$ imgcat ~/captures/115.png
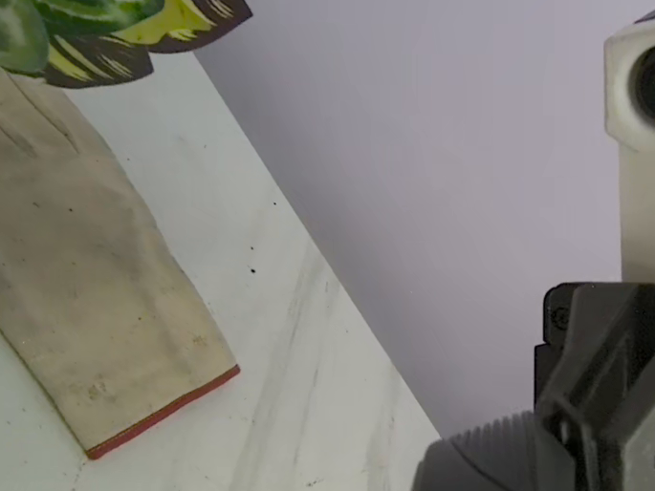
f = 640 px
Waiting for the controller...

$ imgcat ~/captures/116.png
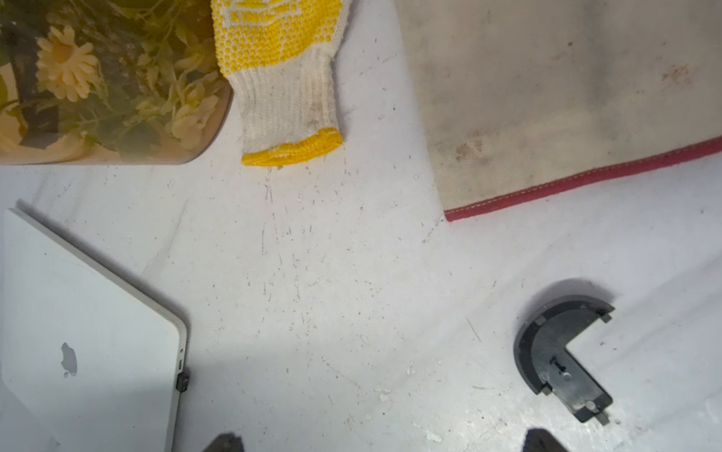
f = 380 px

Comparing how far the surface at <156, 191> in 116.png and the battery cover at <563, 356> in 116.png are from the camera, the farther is the surface at <156, 191> in 116.png.
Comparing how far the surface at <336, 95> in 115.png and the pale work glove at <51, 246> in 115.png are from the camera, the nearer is the pale work glove at <51, 246> in 115.png.
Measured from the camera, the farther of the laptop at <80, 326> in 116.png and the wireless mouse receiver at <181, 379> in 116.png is the laptop.
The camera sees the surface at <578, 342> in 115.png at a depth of sixteen centimetres.
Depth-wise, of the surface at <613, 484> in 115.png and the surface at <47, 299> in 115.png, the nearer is the surface at <613, 484> in 115.png.
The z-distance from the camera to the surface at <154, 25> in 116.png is twenty-three centimetres.
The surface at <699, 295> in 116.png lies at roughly sixteen centimetres from the camera.
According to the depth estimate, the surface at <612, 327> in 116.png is seventeen centimetres from the camera.
